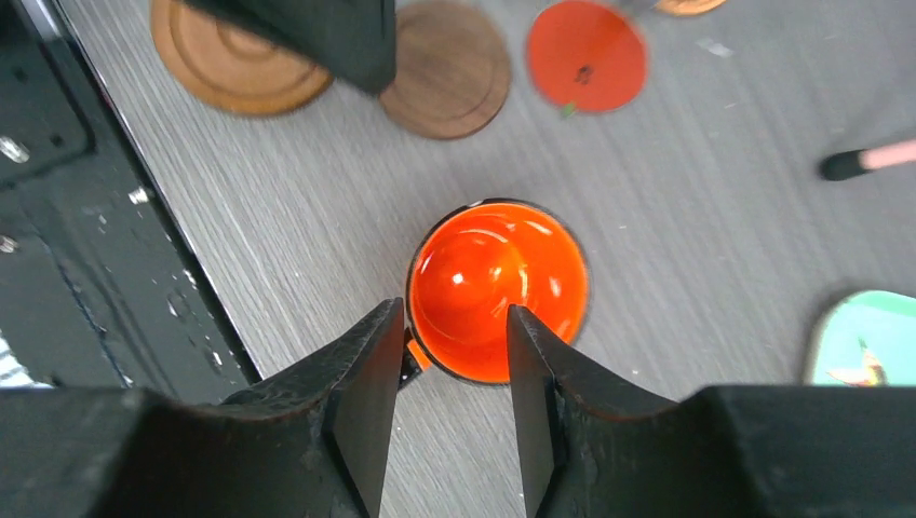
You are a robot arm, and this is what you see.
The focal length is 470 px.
**What is the remaining forward travel for the fingers to reach the big brown coaster at [246, 76], in centimeters?**
approximately 17.7 centimeters

**Looking at this photo, what's the depth of the orange cup at [497, 258], in centimeters?**
approximately 28.4 centimeters

**If you want to line up with the big brown coaster at [246, 76], is it a left or a right move?**
left

**which way to nudge the arm for the orange cup at [497, 258], left or right**
right

